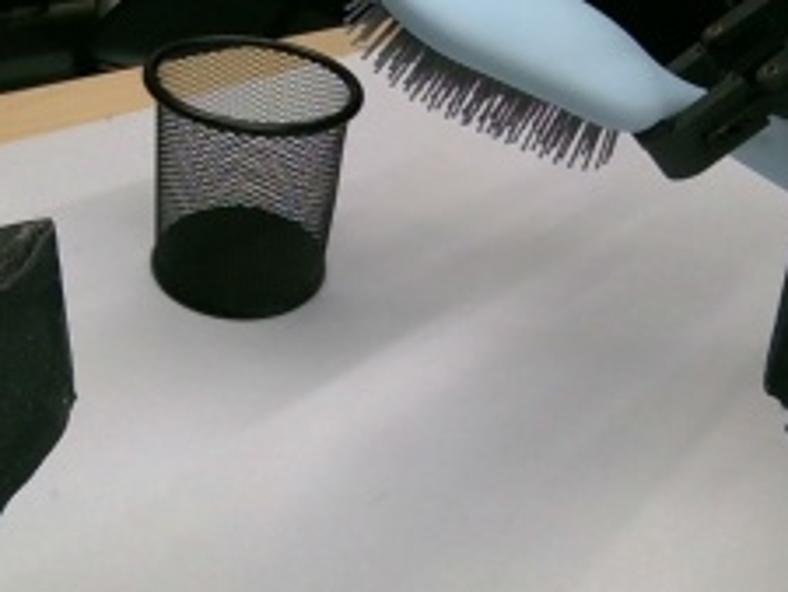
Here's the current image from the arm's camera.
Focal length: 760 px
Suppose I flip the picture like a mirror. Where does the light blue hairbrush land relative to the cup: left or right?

left

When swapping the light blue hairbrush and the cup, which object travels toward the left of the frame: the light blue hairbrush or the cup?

the light blue hairbrush

